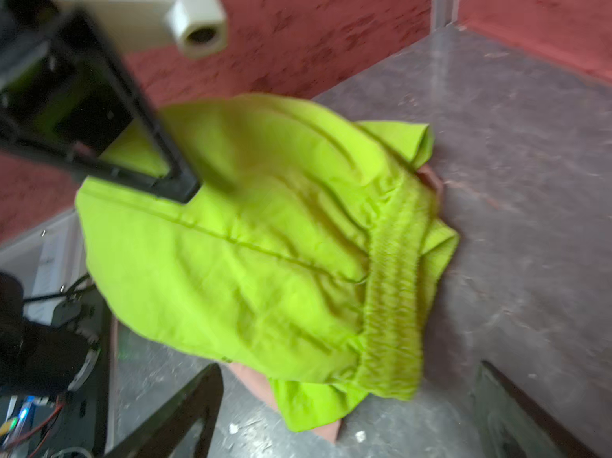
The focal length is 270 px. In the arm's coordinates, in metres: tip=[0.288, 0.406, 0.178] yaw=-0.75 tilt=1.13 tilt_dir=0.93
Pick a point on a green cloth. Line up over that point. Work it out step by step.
Green cloth: pixel (283, 275)
Going straight down, the gripper lands at: (381, 416)
Gap right in the image ≈ -0.055 m
Gap up in the image ≈ 0.075 m
Image right, in the arm's axes = (cos(yaw), sin(yaw)) = (cos(-0.75), sin(-0.75)) = (0.732, -0.682)
Image up, in the arm's axes = (-sin(yaw), cos(yaw)) = (0.682, 0.732)
Move = gap right × image right + gap up × image up = -0.055 × (0.732, -0.682) + 0.075 × (0.682, 0.732) = (0.011, 0.092) m
Goal = tip + move = (0.288, 0.406) + (0.011, 0.092) = (0.299, 0.498) m
Length of the move = √(0.011² + 0.092²) = 0.093 m
Lined up to begin with (within 0.02 m)? 0.093 ≥ 0.02, so no
